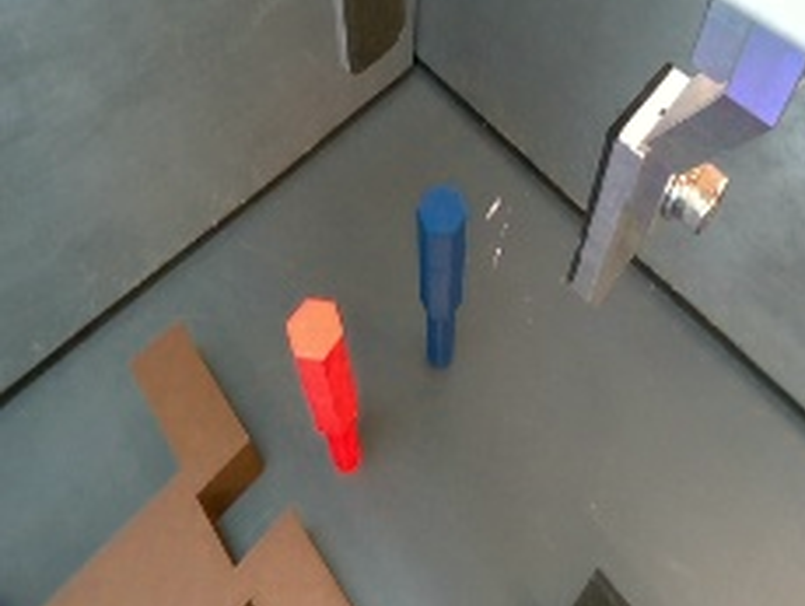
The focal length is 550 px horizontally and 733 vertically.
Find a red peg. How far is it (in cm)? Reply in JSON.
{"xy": [316, 331], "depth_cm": 21.6}
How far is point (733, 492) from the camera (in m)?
0.289
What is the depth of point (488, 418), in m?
0.307
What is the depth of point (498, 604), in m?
0.263
